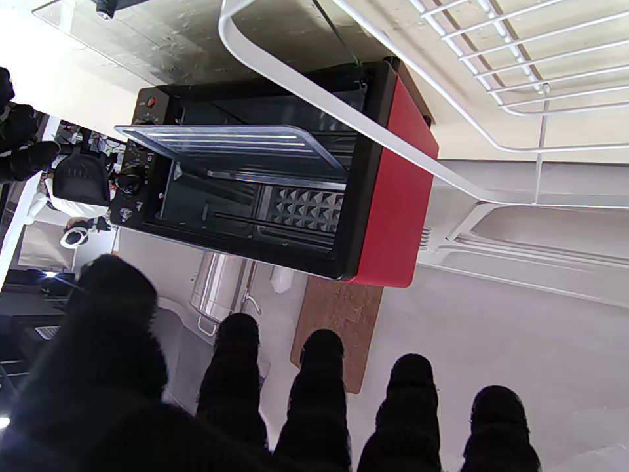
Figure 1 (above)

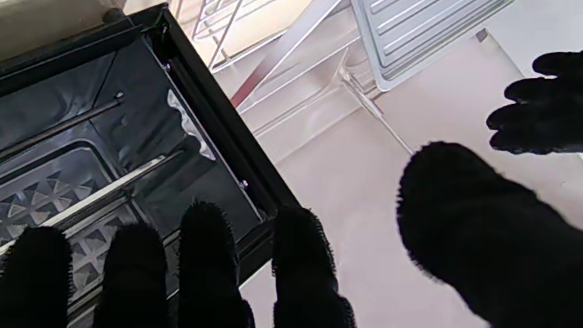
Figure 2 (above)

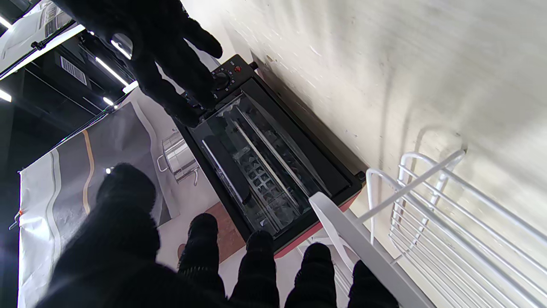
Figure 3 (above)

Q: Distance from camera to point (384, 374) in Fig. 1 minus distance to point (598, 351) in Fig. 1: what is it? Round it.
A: 14cm.
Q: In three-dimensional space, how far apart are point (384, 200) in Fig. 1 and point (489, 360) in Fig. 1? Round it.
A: 33cm.
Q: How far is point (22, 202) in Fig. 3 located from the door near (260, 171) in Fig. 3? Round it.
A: 128cm.
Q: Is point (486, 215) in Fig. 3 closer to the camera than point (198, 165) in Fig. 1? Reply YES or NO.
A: YES.
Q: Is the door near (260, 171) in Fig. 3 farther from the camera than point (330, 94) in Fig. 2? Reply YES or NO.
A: NO.
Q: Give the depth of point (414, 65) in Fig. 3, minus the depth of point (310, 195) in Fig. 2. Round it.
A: -51cm.
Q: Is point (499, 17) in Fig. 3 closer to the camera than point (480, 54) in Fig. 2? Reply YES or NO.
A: YES.
